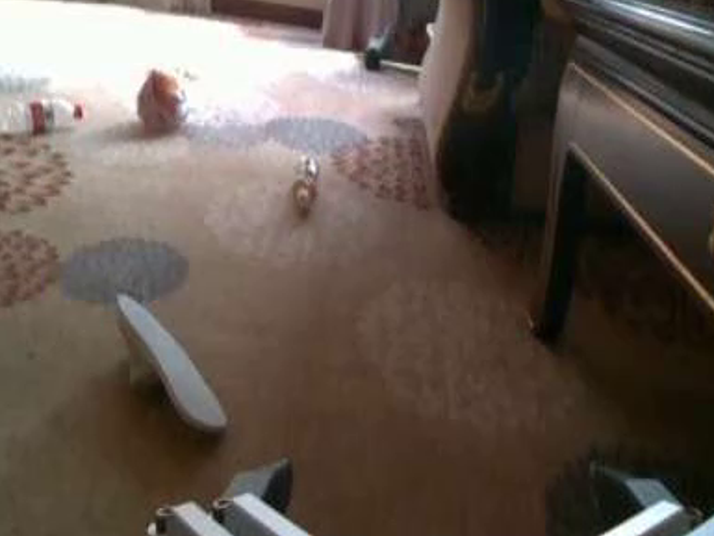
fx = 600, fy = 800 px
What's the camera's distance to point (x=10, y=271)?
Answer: about 118.6 cm
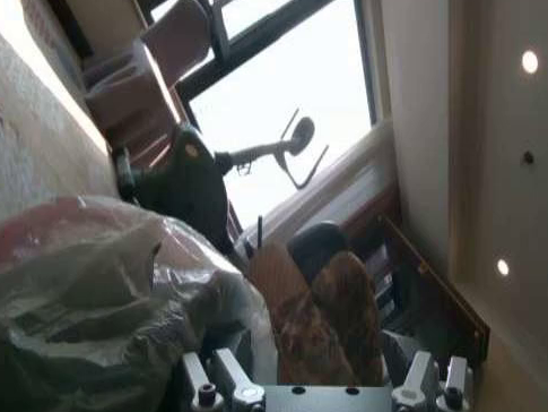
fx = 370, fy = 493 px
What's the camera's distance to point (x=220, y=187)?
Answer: about 244.6 cm
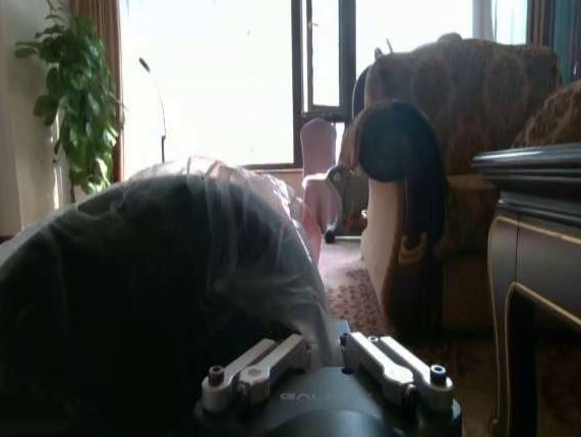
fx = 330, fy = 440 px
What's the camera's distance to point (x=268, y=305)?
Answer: about 21.6 cm
